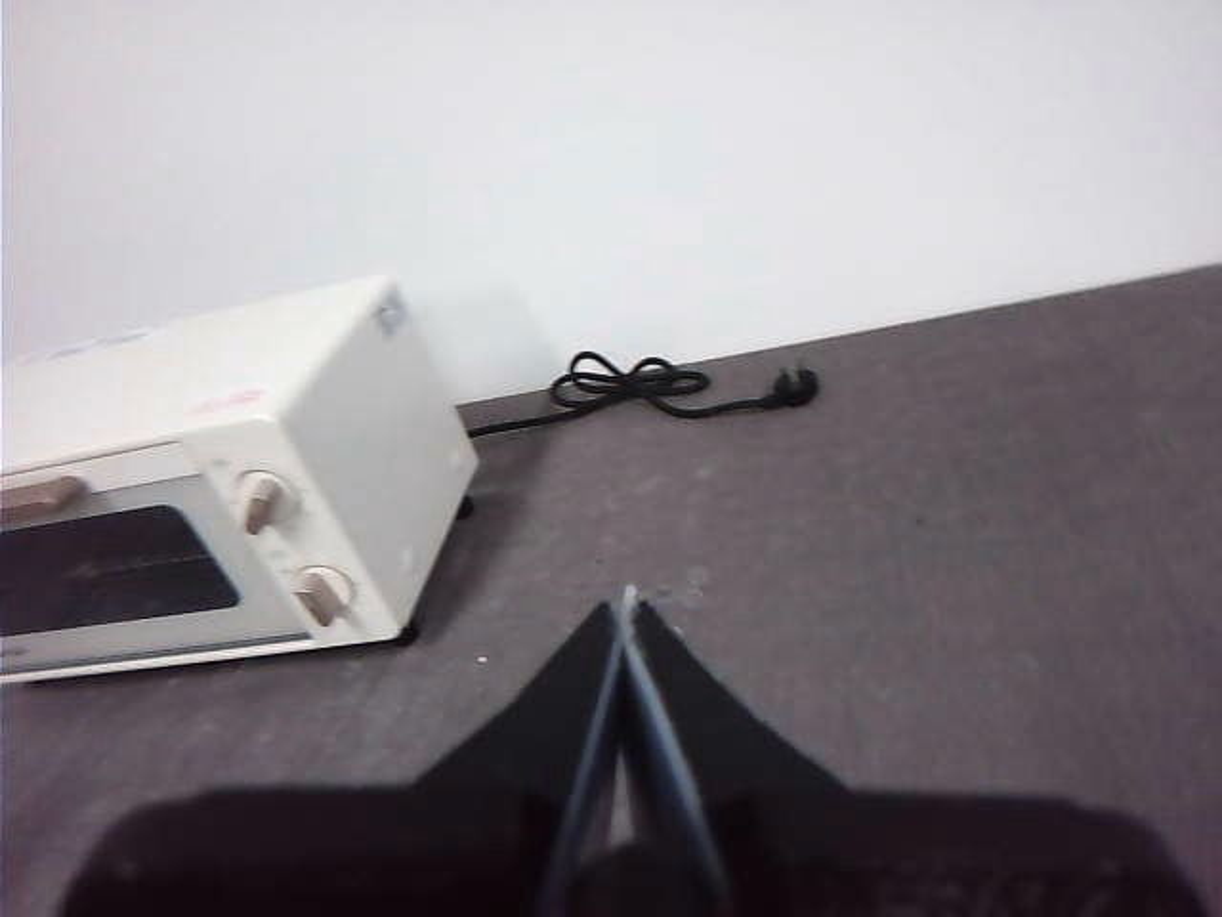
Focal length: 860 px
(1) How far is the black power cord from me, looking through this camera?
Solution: 817 mm
